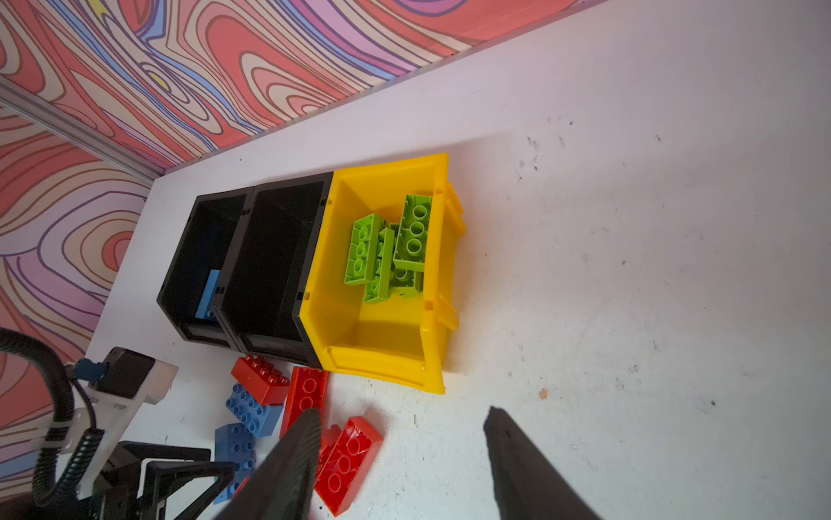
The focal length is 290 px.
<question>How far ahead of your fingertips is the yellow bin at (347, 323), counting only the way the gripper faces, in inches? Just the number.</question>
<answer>6.8</answer>
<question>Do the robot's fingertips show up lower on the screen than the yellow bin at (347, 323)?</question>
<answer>yes</answer>
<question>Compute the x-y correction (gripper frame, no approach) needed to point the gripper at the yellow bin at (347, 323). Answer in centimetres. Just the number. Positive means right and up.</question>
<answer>(-5.9, -9.6)</answer>
